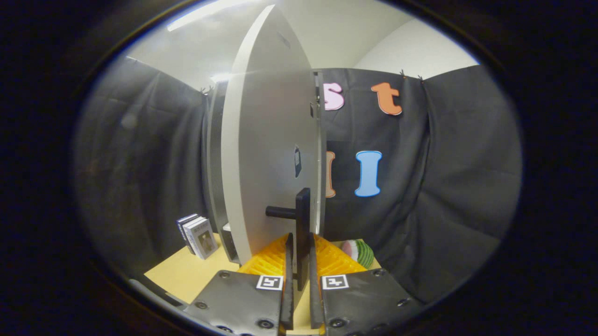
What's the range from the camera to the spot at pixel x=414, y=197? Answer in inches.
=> Roughly 32.2 inches
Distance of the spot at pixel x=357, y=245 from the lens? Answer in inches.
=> Roughly 27.3 inches
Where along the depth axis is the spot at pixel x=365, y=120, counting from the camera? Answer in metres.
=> Roughly 0.799 metres
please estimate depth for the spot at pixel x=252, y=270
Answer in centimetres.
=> Roughly 7.8 centimetres
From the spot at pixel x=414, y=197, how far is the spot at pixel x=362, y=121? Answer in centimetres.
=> Roughly 67.0 centimetres
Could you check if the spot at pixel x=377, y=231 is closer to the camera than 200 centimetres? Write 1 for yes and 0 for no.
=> 1
